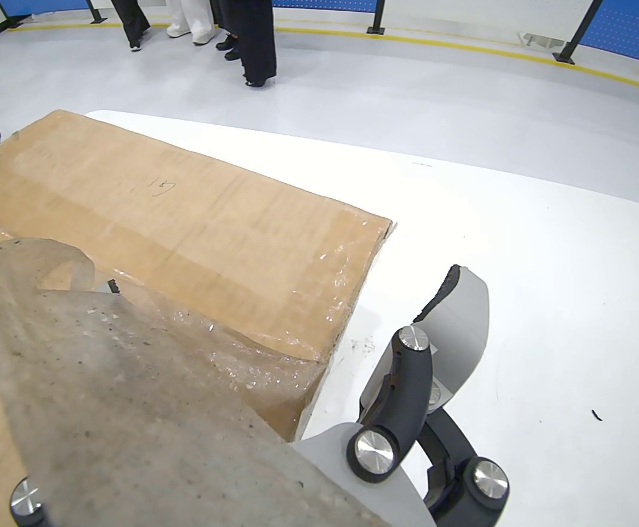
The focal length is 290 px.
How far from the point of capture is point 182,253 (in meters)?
0.15

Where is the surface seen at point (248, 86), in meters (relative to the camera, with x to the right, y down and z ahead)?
(-0.470, -1.146, 1.755)

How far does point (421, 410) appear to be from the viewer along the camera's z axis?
6.9cm

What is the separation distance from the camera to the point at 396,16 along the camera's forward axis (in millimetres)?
2185

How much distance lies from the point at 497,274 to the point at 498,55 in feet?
8.79

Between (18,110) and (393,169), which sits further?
(18,110)

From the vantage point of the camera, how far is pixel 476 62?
6.796 ft

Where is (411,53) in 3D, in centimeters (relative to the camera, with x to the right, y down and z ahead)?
(68.3, -156.7, 210.0)

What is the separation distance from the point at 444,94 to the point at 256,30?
47.16 inches

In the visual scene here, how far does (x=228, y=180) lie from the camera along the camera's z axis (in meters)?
0.18

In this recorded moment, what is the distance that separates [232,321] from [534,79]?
2749 mm

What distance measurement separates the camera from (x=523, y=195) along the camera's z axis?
16.46 inches

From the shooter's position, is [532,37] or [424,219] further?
[532,37]

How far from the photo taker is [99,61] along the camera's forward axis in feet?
6.23

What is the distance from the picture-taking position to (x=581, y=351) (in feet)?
1.02

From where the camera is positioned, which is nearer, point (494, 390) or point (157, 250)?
point (157, 250)

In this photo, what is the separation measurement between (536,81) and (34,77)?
12.071 ft

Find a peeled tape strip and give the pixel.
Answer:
(152,397)
